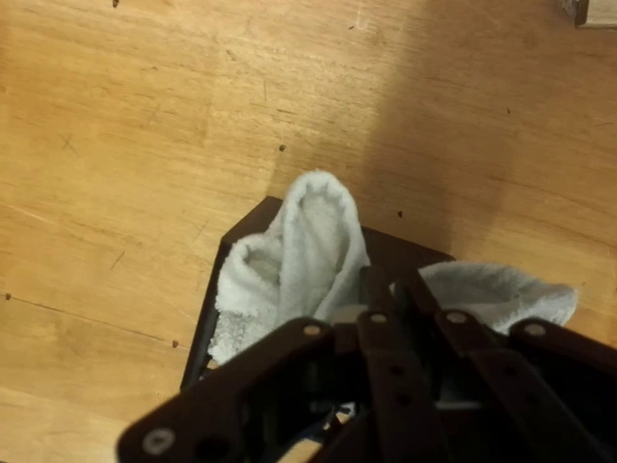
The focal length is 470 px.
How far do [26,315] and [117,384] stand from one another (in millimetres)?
88

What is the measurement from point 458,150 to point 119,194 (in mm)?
236

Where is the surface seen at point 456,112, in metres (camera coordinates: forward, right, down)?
(0.307, 0.096, -0.077)

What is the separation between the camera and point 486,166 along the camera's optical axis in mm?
313

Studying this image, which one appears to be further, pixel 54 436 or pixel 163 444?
pixel 54 436

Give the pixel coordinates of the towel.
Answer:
[322,237]

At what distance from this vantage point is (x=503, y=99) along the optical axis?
30.3cm

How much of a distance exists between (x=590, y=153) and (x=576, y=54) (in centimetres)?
6.3

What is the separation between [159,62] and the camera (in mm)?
314

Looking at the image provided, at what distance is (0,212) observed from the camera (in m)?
0.345

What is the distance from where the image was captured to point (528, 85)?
11.82 inches

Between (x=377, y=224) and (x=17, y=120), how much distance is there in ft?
0.860

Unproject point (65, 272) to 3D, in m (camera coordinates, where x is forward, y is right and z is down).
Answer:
(0.351, -0.181, 0.031)

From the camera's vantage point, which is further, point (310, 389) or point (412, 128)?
point (412, 128)

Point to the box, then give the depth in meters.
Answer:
(406, 249), 0.308 meters

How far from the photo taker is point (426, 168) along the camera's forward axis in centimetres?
31.6

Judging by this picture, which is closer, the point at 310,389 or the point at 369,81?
the point at 310,389

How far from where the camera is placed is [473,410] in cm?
9.0

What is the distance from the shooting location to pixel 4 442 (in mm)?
388
